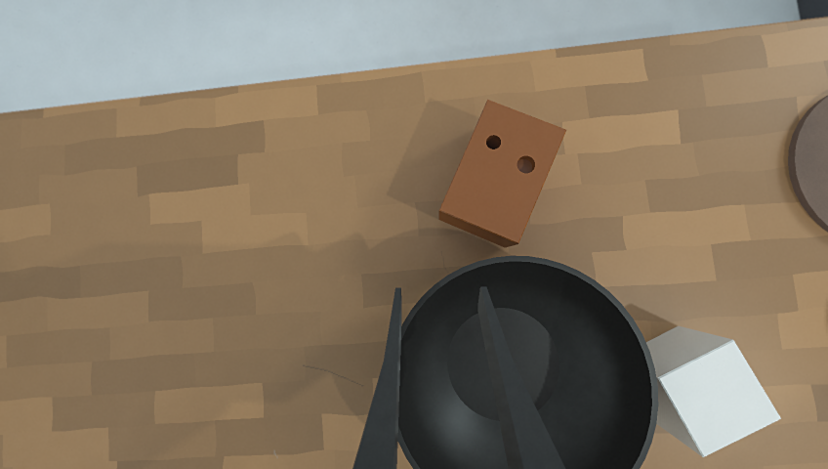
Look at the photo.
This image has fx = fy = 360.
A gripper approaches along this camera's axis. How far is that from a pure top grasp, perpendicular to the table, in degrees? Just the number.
6
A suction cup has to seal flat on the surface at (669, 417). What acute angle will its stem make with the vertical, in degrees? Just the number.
90
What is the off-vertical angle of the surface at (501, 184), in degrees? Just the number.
90
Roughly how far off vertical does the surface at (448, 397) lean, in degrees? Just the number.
54
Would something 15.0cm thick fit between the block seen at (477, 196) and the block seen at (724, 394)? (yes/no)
no
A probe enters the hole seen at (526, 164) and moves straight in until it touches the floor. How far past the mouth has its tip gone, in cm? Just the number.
0.5
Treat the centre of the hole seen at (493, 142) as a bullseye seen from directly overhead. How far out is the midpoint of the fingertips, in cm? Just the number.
7.9
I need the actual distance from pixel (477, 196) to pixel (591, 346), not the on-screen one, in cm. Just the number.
9.8
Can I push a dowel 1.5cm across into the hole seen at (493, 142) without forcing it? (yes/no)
no
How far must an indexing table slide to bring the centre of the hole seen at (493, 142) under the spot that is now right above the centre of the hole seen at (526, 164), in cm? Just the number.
1.9
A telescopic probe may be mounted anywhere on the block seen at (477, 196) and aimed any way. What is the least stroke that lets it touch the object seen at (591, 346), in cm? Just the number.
0.7
